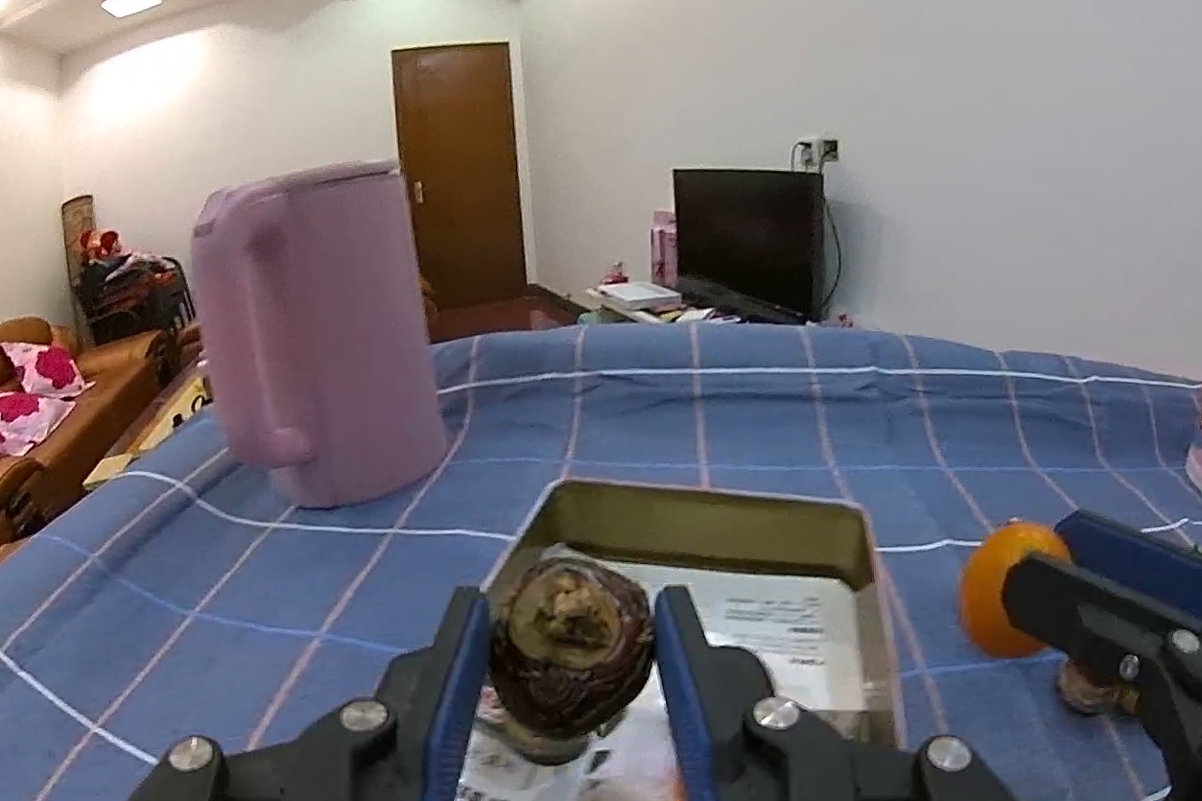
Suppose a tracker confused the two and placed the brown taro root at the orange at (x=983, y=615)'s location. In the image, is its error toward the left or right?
Right.
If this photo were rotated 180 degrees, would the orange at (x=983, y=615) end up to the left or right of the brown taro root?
Left.
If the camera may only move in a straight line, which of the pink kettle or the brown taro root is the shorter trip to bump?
The brown taro root.
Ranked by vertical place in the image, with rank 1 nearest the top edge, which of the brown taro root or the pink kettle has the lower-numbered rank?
The pink kettle.
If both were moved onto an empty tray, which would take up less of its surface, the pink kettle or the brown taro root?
The brown taro root.
